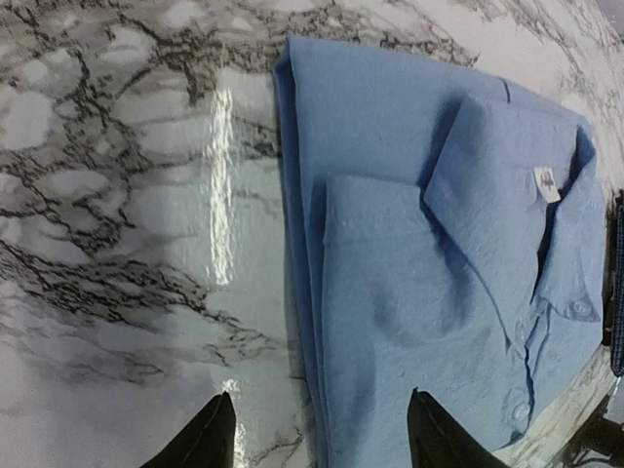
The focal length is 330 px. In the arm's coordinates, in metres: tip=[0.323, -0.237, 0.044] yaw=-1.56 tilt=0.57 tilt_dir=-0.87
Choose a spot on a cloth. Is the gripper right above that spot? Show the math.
Cloth: at (451, 285)
Where the gripper would land: (283, 368)
Offset right in the image ≈ 0.057 m
Offset up in the image ≈ 0.033 m
Image right, in the arm's axes = (cos(yaw), sin(yaw)) = (cos(-1.56), sin(-1.56)) = (0.011, -1.000)
Image up, in the arm's axes = (-sin(yaw), cos(yaw)) = (1.000, 0.011)
Move = offset right × image right + offset up × image up = 0.057 × (0.011, -1.000) + 0.033 × (1.000, 0.011) = (0.034, -0.057) m
Target = tip + move = (0.323, -0.237) + (0.034, -0.057) = (0.357, -0.294) m
Distance to move = √(0.034² + (-0.057)²) = 0.066 m
Lined up (within 0.02 m)? 0.066 ≥ 0.02, so no
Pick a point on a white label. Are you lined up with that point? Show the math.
White label: at (544, 179)
Where the gripper would land: (283, 368)
Offset right in the image ≈ 0.136 m
Offset up in the image ≈ 0.079 m
Image right, in the arm's axes = (cos(yaw), sin(yaw)) = (cos(-1.56), sin(-1.56)) = (0.011, -1.000)
Image up, in the arm's axes = (-sin(yaw), cos(yaw)) = (1.000, 0.011)
Move = offset right × image right + offset up × image up = 0.136 × (0.011, -1.000) + 0.079 × (1.000, 0.011) = (0.080, -0.135) m
Target = tip + move = (0.323, -0.237) + (0.080, -0.135) = (0.403, -0.372) m
Distance to move = √(0.080² + (-0.135)²) = 0.157 m
Lined up (within 0.02 m)? 0.157 ≥ 0.02, so no
